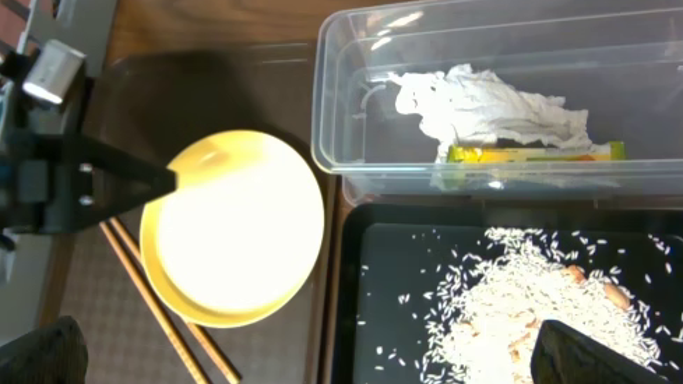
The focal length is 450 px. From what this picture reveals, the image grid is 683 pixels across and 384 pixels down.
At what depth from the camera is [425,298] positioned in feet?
1.249

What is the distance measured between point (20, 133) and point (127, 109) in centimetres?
24.3

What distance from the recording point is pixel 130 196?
0.999 feet

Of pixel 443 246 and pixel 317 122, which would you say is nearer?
pixel 317 122

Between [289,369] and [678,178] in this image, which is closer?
[678,178]

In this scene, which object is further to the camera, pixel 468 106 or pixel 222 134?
pixel 222 134

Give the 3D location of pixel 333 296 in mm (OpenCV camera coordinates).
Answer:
(-8, 91, 395)

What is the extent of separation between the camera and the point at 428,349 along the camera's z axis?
0.370 metres

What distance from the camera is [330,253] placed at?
40.7 centimetres

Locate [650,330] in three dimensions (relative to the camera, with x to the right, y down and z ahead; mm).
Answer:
(222, 100, 344)

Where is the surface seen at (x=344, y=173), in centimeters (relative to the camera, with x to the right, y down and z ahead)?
(0.1, -1.3, 32.4)

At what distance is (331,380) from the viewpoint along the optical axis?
0.371 m

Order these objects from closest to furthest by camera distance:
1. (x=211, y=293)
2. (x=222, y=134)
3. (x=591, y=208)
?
(x=591, y=208) → (x=211, y=293) → (x=222, y=134)

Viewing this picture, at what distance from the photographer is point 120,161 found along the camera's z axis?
29.4 centimetres

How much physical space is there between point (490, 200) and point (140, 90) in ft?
1.277

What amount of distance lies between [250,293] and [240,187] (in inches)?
4.06

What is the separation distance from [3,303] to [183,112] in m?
0.257

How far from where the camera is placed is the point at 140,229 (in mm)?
452

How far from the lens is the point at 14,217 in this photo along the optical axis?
261 millimetres

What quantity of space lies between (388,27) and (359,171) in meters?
0.134

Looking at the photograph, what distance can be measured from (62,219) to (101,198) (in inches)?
1.33

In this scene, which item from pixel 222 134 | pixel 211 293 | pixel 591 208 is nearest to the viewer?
pixel 591 208

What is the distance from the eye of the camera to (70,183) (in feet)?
0.887
